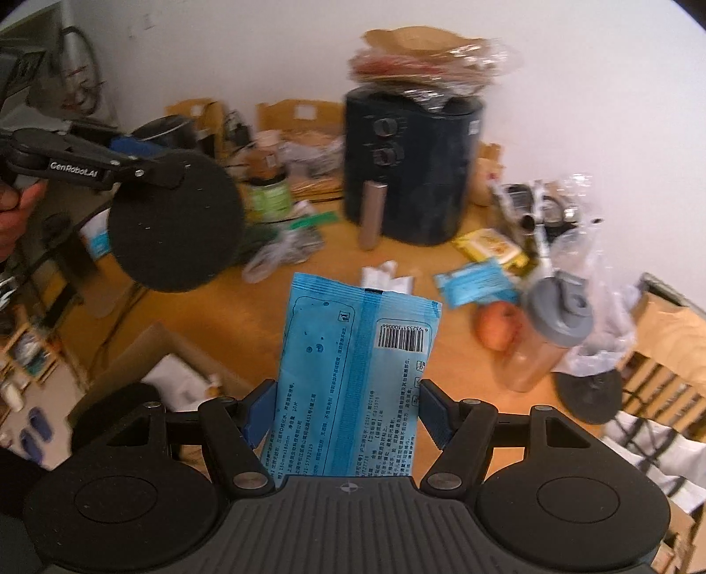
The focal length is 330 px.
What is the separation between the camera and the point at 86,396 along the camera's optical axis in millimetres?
247

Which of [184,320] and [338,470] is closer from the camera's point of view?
[338,470]

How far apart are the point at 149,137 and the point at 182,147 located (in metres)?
0.078

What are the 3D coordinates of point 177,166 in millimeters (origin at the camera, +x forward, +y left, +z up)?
(204, 126, 103)

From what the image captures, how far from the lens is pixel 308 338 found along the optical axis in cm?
15.0

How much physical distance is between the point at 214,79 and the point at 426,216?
1.060 meters

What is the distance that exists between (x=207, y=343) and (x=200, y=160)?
0.342 metres

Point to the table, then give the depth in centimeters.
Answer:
(199, 318), 52.4 centimeters

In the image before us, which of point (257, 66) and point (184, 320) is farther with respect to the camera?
point (257, 66)

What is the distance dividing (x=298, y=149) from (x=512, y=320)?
63.7cm

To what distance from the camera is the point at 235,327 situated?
512mm

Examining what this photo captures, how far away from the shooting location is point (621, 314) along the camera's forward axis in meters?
0.383

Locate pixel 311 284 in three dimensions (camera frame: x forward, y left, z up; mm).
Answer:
(157, 18, 10)

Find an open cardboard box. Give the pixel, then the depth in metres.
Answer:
(177, 367), 0.306 metres

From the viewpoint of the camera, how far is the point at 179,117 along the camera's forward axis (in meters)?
0.558

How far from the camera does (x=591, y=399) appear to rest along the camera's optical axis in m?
0.389

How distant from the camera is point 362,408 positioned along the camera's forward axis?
5.54 inches

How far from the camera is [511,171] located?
0.720 metres

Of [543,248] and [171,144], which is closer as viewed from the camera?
[543,248]
